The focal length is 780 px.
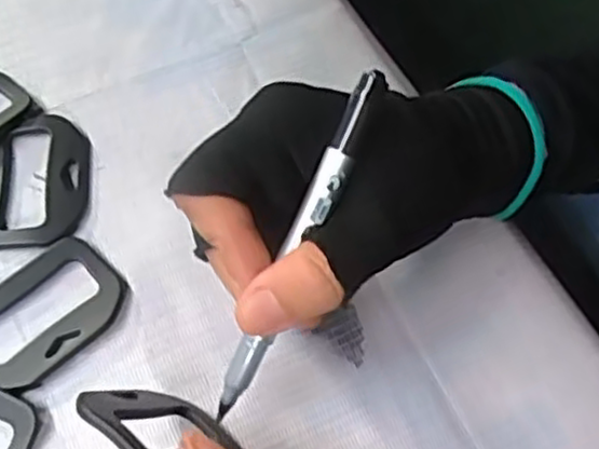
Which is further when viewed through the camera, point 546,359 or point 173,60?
point 173,60

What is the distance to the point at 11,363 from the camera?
28.5cm

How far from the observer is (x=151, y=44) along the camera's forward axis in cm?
35.6

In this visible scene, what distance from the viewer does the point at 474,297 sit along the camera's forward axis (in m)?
0.292

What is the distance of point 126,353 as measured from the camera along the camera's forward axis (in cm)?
28.8

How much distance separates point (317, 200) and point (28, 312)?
0.422ft

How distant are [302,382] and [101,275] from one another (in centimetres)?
8.8

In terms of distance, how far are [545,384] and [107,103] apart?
0.214 metres

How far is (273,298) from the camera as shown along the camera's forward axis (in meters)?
0.236

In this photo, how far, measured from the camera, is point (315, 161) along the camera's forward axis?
24.6 cm

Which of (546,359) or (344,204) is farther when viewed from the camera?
(546,359)

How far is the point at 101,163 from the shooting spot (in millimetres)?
327

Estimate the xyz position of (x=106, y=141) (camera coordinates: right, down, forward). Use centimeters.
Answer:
(-8.2, -3.5, 33.3)

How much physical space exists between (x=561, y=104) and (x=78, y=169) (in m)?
0.193

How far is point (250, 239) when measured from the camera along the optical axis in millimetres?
244

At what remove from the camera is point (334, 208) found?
24.3 centimetres

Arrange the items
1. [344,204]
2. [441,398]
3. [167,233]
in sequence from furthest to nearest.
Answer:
[167,233], [441,398], [344,204]

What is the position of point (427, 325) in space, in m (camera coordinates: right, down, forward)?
(0.048, 0.037, 0.288)

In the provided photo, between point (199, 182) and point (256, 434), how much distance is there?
9.2 centimetres

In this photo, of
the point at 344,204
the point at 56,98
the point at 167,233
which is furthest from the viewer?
the point at 56,98

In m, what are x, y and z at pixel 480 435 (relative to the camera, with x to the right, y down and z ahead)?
(0.063, 0.073, 0.270)

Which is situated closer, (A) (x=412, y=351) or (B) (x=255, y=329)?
(B) (x=255, y=329)

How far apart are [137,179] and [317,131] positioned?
0.349 ft
